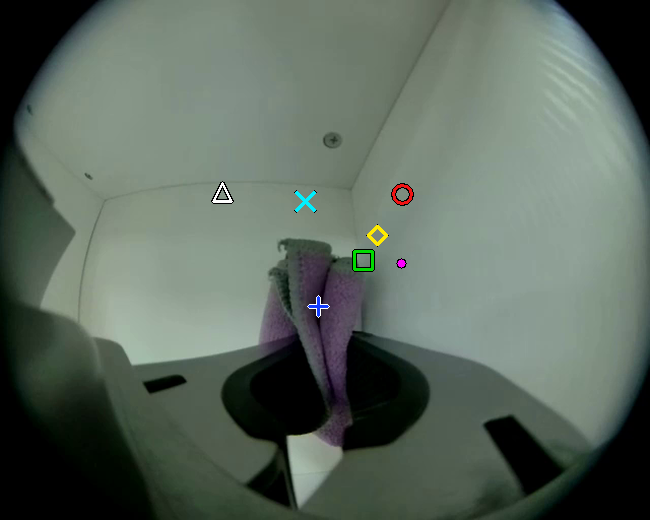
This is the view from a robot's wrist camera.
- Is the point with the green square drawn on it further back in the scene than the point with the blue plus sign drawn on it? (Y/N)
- Y.
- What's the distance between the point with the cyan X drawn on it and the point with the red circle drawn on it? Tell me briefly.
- Just about 3.7 in.
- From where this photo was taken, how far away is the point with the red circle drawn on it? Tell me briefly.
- Around 3.1 in.
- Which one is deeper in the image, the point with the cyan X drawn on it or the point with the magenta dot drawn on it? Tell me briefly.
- The farther one is the point with the cyan X drawn on it.
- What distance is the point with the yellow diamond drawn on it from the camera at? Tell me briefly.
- Close to 4.2 in.
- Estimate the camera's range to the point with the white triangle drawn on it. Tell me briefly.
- Its depth is about 5.1 in.
